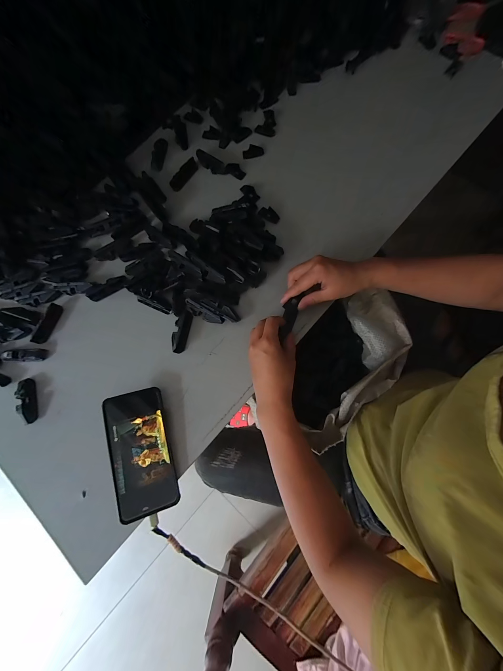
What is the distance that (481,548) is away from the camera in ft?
0.489

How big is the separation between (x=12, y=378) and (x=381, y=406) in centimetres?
62.9

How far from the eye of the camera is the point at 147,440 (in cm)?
35.2

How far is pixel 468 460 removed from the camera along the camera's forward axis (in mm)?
184

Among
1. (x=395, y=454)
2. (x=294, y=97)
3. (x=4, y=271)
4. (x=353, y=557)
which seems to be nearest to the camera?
(x=353, y=557)

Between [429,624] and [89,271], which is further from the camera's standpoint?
[89,271]

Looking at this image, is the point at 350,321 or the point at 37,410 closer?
the point at 37,410

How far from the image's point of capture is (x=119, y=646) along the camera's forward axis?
76.5 cm

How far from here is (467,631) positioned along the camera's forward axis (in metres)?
0.137

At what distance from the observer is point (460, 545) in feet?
0.519

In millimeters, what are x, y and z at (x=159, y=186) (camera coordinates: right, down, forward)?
(-182, -292, 469)

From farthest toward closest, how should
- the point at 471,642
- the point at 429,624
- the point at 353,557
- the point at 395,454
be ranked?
the point at 395,454, the point at 353,557, the point at 429,624, the point at 471,642

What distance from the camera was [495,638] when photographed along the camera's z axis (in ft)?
0.405

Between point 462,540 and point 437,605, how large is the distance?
47 mm

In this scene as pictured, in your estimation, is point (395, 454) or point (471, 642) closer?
point (471, 642)

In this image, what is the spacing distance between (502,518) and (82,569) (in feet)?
1.594

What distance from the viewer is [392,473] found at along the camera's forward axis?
306 mm

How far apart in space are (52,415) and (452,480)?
0.515 m

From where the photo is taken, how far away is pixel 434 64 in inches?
19.94

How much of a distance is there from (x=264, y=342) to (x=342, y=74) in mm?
628

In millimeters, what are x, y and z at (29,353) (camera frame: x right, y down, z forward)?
(-373, 30, 401)

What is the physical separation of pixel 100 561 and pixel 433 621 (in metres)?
0.409

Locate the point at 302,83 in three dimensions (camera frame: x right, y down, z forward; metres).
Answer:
(0.111, -0.547, 0.518)
